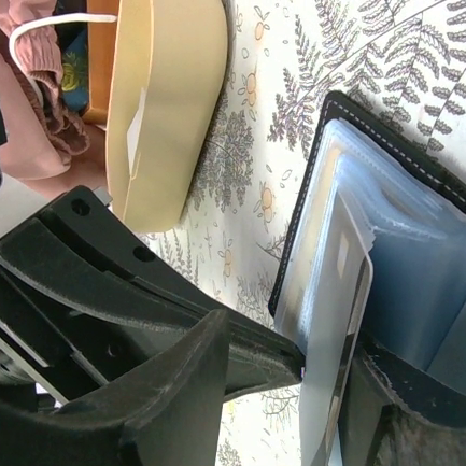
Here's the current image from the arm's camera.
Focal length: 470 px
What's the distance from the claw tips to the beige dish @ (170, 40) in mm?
158
